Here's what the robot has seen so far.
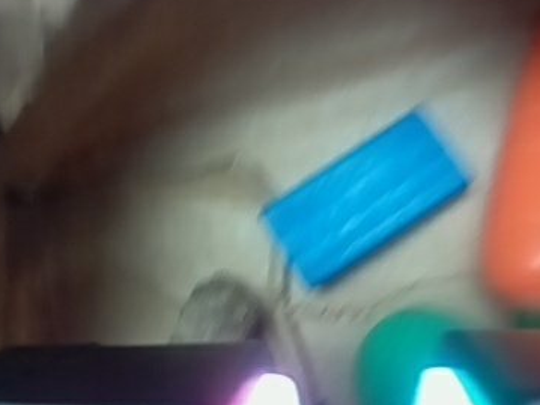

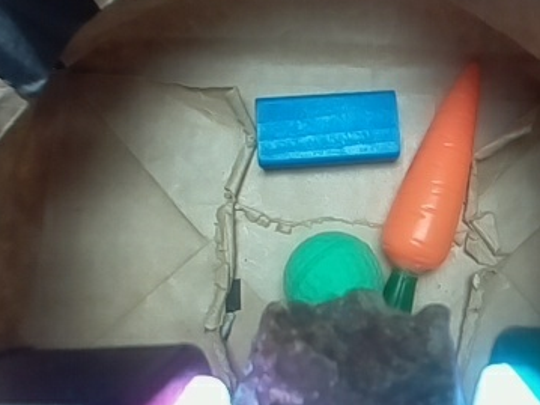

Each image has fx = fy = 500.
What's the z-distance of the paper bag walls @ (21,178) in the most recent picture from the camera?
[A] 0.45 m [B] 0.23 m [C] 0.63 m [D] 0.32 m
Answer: B
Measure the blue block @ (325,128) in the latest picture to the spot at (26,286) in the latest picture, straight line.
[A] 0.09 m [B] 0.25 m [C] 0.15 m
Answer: C
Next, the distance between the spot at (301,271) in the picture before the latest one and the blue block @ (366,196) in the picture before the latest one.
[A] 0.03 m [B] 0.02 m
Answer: A
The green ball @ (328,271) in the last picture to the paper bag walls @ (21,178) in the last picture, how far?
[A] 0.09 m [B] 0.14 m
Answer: B
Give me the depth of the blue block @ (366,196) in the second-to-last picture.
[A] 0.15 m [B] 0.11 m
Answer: A
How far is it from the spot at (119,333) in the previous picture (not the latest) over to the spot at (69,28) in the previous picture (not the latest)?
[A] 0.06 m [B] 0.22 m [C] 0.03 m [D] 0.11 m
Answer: D
